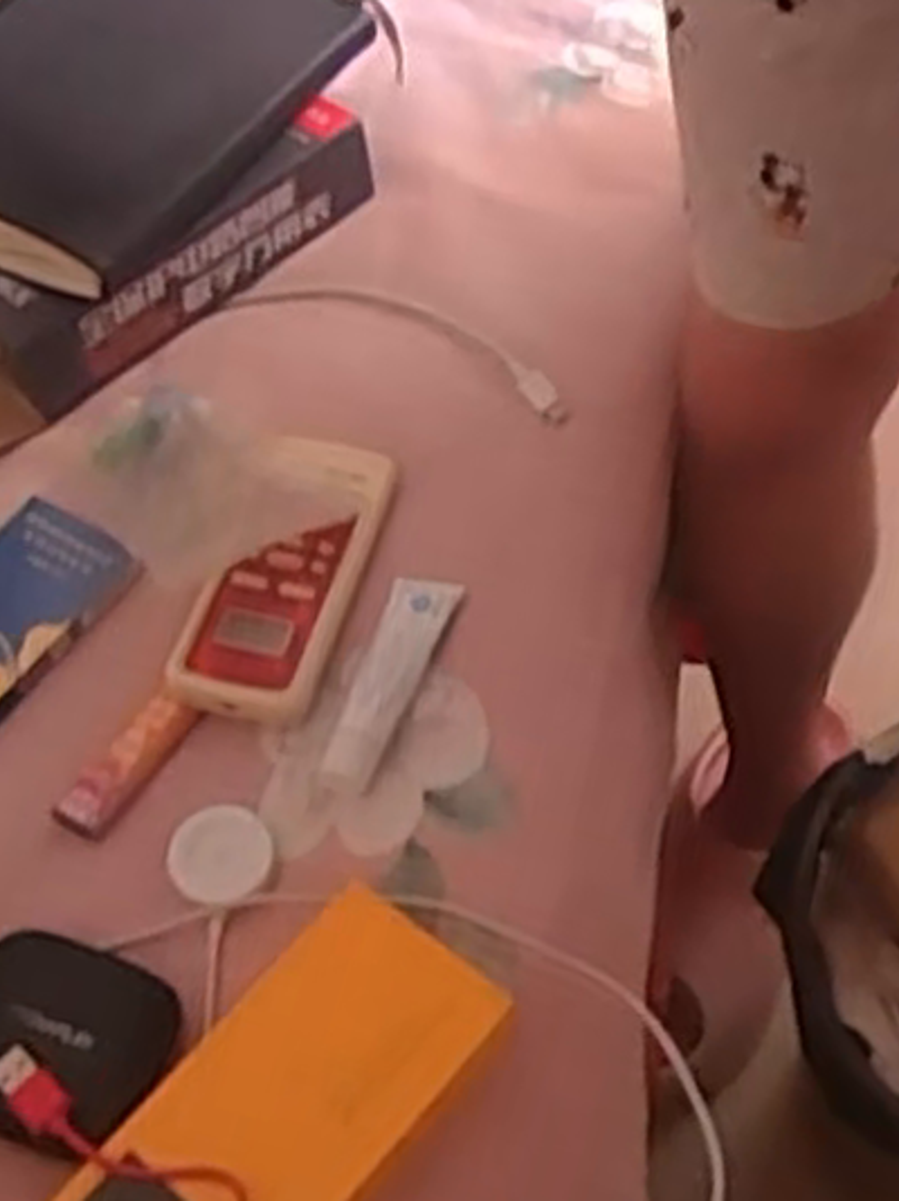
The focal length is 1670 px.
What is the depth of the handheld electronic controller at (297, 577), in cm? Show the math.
Opposite edges: (342, 442), (224, 716)
Physical size ≈ 11.5 cm
Size in the image = √((342 - 224)² + (716 - 442)²) = 298 px
Depth = focal length × physical size / size in the image = 1670 × 11.5 / 298 = 64.4 cm
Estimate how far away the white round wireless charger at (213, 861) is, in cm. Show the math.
Opposite edges: (164, 855), (276, 855)
Physical size ≈ 3.9 cm
Size in the image = 276 - 164 = 112 px
Depth = focal length × physical size / size in the image = 1670 × 3.9 / 112 = 58.2 cm
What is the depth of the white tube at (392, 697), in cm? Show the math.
Opposite edges: (434, 580), (330, 791)
Physical size ≈ 8.8 cm
Size in the image = √((434 - 330)² + (791 - 580)²) = 235 px
Depth = focal length × physical size / size in the image = 1670 × 8.8 / 235 = 62.5 cm
